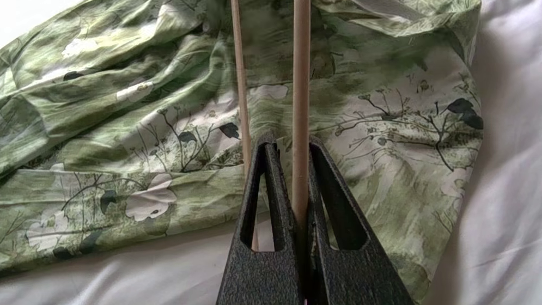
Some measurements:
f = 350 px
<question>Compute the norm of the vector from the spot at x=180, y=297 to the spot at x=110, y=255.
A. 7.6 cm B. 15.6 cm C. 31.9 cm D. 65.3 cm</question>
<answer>A</answer>
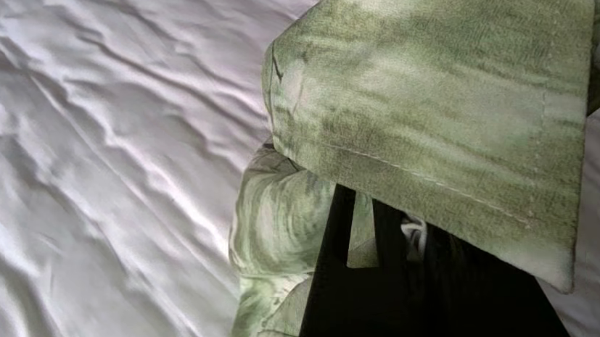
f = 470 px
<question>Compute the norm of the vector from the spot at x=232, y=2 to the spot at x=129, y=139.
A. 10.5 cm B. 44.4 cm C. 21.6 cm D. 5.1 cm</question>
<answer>C</answer>
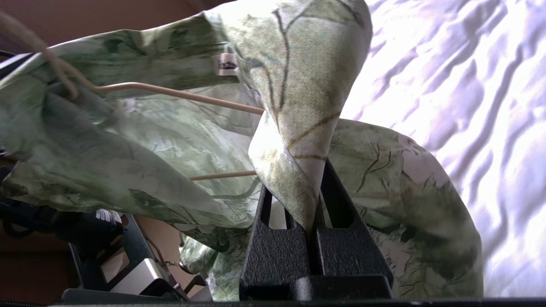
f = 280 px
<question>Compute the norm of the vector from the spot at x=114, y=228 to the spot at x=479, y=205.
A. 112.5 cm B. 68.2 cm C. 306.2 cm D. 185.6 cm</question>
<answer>B</answer>
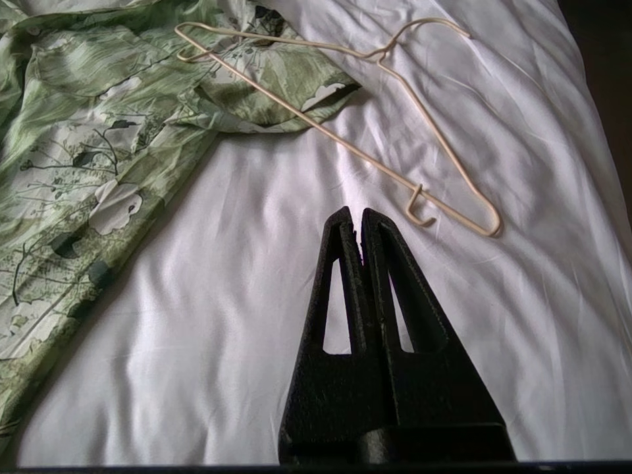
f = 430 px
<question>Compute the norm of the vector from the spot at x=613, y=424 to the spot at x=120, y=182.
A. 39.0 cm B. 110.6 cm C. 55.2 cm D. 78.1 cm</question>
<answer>A</answer>
